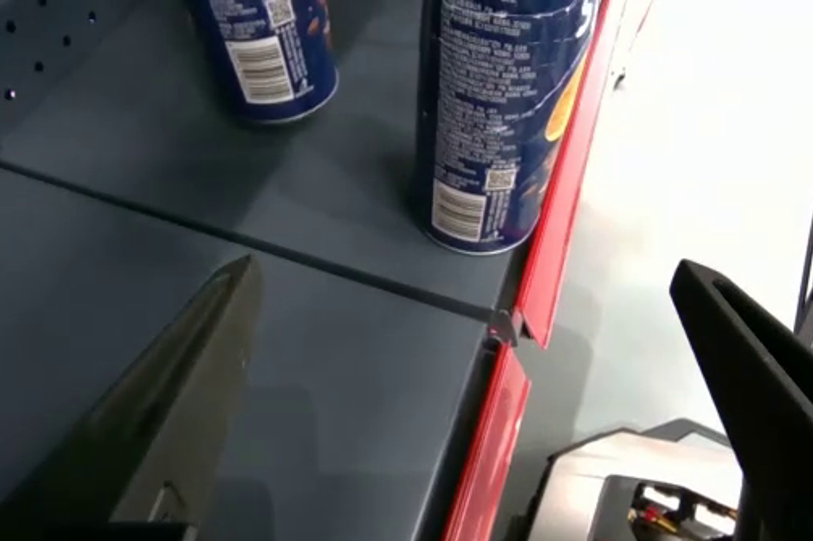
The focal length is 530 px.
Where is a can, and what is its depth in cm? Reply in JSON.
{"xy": [505, 47], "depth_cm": 17.7}
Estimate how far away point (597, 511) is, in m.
0.886
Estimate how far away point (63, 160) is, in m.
0.297
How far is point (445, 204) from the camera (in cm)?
24.5
